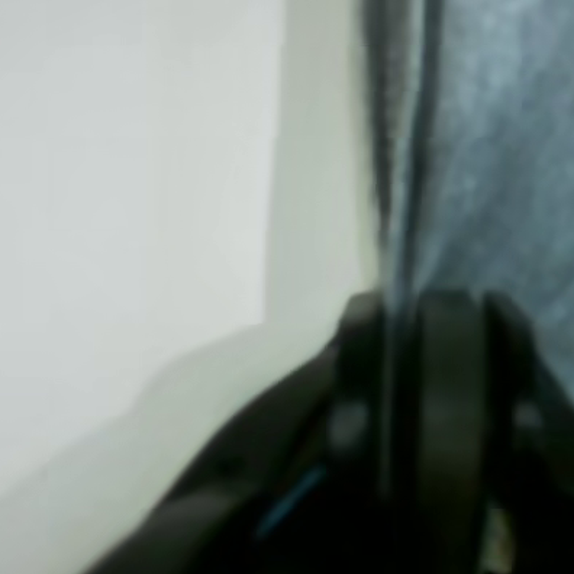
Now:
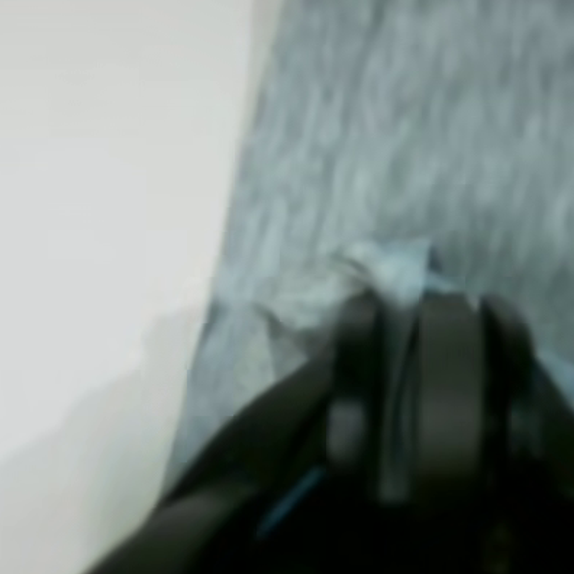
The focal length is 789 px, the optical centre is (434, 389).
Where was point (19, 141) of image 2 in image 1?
out of view
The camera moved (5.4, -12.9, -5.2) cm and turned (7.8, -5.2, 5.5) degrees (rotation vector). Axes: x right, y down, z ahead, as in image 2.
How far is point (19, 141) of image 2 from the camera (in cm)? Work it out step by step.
Same point in image 1: out of view, so can't triangulate
Estimated depth ≈ 15.5 cm
